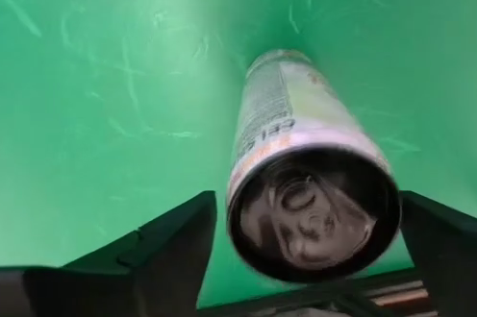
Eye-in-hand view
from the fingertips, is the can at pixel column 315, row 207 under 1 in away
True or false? True.
